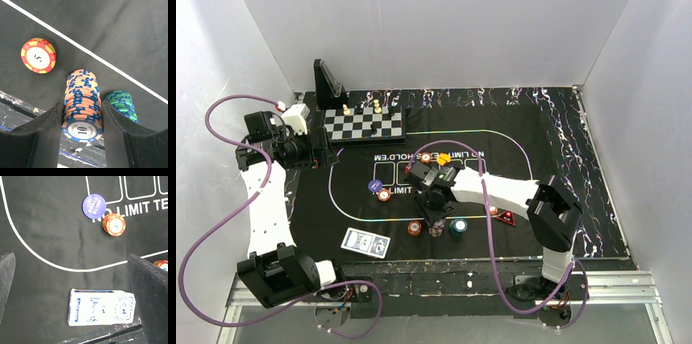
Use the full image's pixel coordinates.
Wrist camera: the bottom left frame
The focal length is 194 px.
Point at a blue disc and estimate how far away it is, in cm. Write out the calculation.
Location: (94, 206)
Edges: (87, 217), (100, 195)
Size in the image = √((100 - 87)² + (217 - 195)²) = 26 px
Actual size ≈ 4.8 cm
Distance = focal length × actual size / size in the image = 194 × 4.8 / 26 = 35.8 cm
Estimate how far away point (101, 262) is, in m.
0.388
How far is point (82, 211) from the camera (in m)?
0.367
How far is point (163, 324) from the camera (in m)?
0.088
